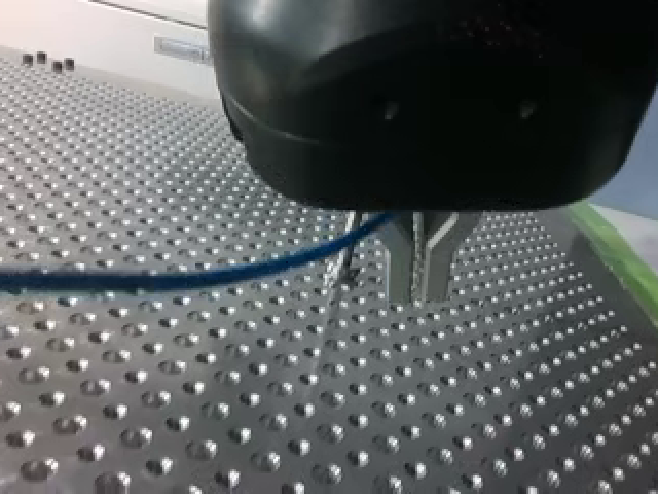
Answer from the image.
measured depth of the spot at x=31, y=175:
38.0 centimeters
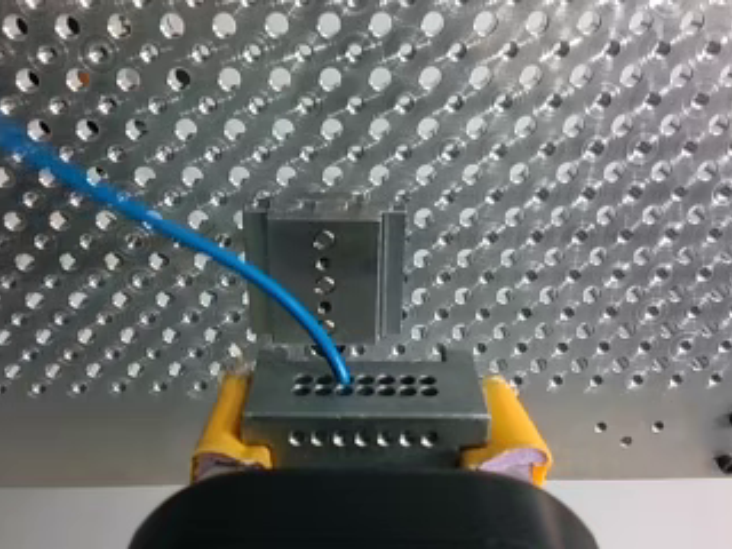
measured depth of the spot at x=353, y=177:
29.7 centimeters
